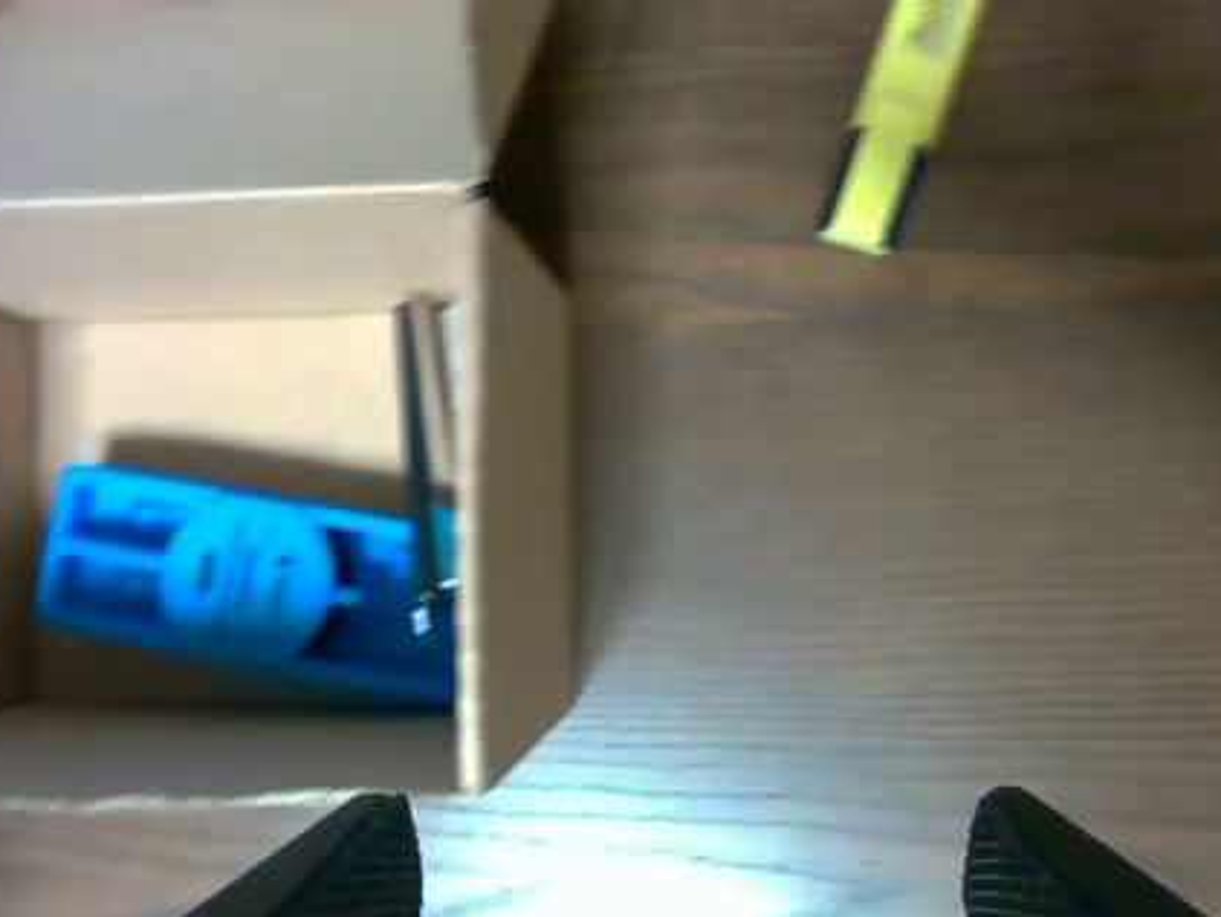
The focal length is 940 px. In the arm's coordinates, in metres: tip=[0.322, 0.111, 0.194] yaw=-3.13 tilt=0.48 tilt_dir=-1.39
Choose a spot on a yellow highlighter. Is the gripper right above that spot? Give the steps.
Yellow highlighter: pixel (918, 85)
Where the gripper would land: (747, 652)
Offset right in the picture ~ 0.052 m
Offset up in the picture ~ 0.172 m
Picture right, in the arm's axes = (cos(yaw), sin(yaw)) = (cos(-3.13), sin(-3.13)) = (-1.000, -0.012)
Picture up, in the arm's axes = (-sin(yaw), cos(yaw)) = (0.012, -1.000)
Move = offset right * picture right + offset up * picture up = 0.052 * (-1.000, -0.012) + 0.172 * (0.012, -1.000) = (-0.050, -0.173) m
Target = tip + move = (0.322, 0.111) + (-0.050, -0.173) = (0.272, -0.062) m
Distance to move = sqrt((-0.050)**2 + (-0.173)**2) = 0.180 m
Lined up (within 0.02 m)? 0.180 >= 0.02, so no
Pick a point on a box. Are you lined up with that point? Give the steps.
Box: pixel (122, 198)
Where the gripper would land: (747, 652)
Offset right in the picture ~ -0.139 m
Offset up in the picture ~ 0.112 m
Picture right, in the arm's axes = (cos(yaw), sin(yaw)) = (cos(-3.13), sin(-3.13)) = (-1.000, -0.012)
Picture up, in the arm's axes = (-sin(yaw), cos(yaw)) = (0.012, -1.000)
Move = offset right * picture right + offset up * picture up = -0.139 * (-1.000, -0.012) + 0.112 * (0.012, -1.000) = (0.140, -0.110) m
Target = tip + move = (0.322, 0.111) + (0.140, -0.110) = (0.462, 0.001) m
Distance to move = sqrt(0.140**2 + (-0.110)**2) = 0.178 m
Lined up (within 0.02 m)? 0.178 >= 0.02, so no
